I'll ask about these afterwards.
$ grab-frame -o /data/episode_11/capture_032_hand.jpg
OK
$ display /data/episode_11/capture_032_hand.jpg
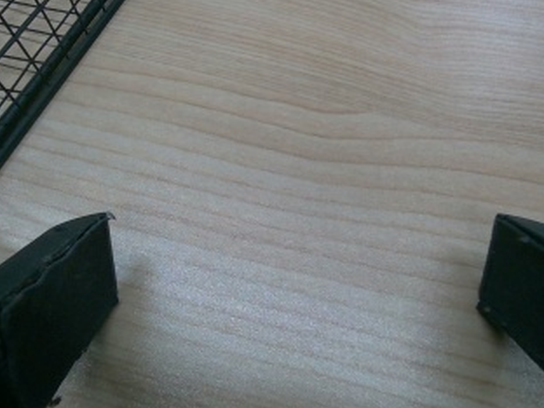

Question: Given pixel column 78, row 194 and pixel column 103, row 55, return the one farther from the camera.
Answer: Pixel column 103, row 55.

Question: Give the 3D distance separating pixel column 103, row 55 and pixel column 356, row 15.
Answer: 9.4cm.

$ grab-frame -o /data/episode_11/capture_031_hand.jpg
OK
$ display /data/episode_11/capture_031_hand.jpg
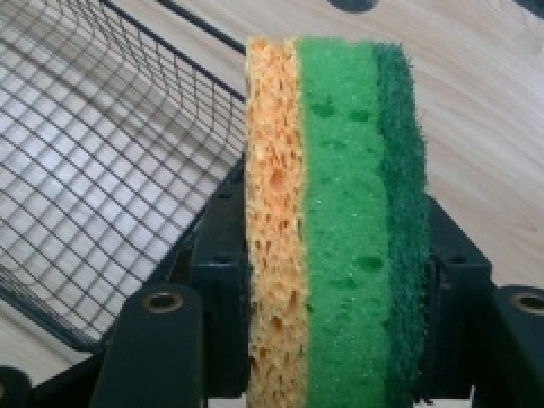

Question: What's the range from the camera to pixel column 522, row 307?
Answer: 7.0cm.

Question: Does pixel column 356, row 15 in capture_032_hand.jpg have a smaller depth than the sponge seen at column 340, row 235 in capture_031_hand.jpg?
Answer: No.

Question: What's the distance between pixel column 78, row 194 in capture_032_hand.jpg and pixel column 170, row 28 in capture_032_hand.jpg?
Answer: 7.2cm.

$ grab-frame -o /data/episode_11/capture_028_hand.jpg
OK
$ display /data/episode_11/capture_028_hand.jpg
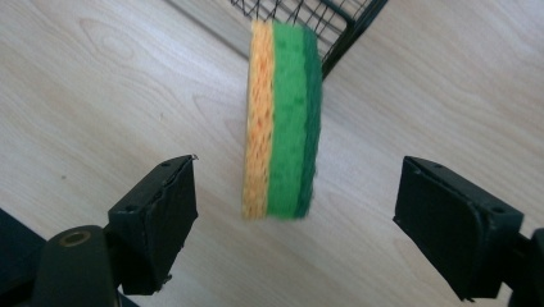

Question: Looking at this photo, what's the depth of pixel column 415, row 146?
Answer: 20.7cm.

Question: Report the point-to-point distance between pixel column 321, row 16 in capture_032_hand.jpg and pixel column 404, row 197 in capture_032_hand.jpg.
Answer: 7.9cm.

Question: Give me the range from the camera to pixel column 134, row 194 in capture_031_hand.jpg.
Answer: 30.3cm.

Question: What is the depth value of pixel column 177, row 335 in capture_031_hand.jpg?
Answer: 6.5cm.

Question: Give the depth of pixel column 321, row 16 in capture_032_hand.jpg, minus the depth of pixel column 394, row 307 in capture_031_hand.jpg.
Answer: 7.1cm.

